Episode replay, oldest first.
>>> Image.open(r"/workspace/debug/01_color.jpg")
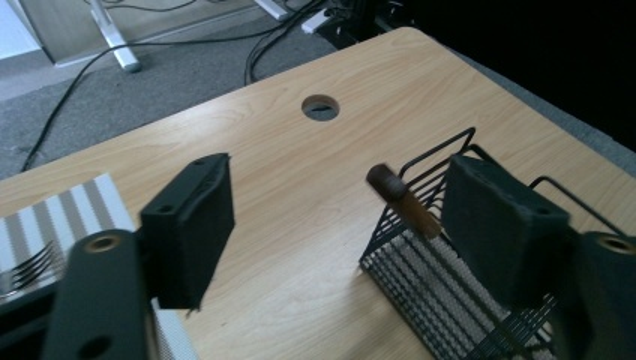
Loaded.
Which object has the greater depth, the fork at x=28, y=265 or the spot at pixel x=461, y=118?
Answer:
The spot at pixel x=461, y=118.
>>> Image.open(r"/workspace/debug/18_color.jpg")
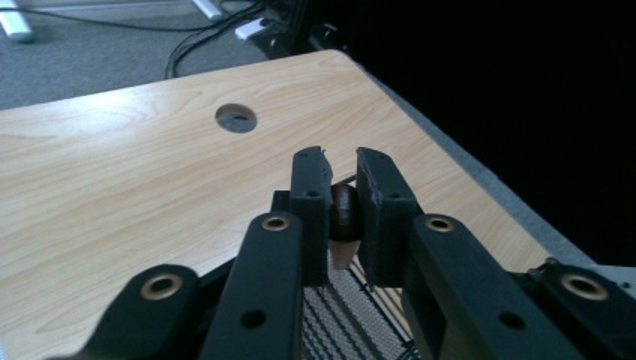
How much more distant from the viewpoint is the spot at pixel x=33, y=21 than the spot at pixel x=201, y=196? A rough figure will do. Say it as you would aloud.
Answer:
Ninety-two centimetres.
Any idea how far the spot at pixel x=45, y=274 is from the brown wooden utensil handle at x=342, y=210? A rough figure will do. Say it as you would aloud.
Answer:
Twenty-six centimetres.
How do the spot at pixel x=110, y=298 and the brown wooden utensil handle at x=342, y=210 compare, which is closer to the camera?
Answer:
The brown wooden utensil handle at x=342, y=210.
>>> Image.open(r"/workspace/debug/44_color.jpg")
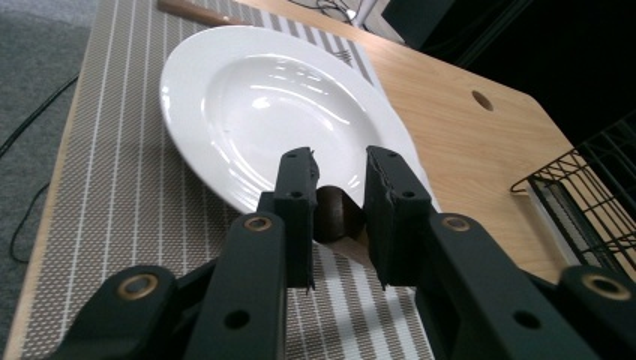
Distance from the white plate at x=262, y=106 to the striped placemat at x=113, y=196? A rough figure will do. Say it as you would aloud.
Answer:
Fourteen centimetres.
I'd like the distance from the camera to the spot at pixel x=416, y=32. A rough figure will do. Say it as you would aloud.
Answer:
One hundred ninety-one centimetres.
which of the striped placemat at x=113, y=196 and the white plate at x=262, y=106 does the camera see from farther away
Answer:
The white plate.
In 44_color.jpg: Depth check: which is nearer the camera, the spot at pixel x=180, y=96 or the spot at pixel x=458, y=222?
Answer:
The spot at pixel x=458, y=222.
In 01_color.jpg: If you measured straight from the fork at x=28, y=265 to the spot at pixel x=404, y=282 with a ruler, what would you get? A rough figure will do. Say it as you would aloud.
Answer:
Thirty-three centimetres.
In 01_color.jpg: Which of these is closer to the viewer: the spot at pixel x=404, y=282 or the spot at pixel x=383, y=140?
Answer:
The spot at pixel x=404, y=282.
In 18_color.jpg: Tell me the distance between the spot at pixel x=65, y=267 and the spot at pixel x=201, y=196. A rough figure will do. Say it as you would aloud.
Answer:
Twelve centimetres.
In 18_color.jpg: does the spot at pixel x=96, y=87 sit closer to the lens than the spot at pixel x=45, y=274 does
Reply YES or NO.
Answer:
NO.
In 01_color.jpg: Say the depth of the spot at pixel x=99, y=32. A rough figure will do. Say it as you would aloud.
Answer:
One hundred fifty-two centimetres.
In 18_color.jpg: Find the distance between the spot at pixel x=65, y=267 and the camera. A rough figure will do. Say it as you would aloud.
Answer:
Twenty-four centimetres.
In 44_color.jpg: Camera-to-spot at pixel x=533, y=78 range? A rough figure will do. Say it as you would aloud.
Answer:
One hundred forty-four centimetres.
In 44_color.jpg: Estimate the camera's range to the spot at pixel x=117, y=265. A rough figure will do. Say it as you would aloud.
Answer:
Seventeen centimetres.
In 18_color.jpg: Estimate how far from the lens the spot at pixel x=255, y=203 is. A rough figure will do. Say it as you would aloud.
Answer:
Thirty-three centimetres.
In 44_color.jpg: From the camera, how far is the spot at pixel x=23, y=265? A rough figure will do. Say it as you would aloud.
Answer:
Sixty-nine centimetres.
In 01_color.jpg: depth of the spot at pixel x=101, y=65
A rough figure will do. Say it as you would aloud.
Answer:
One hundred thirty-nine centimetres.
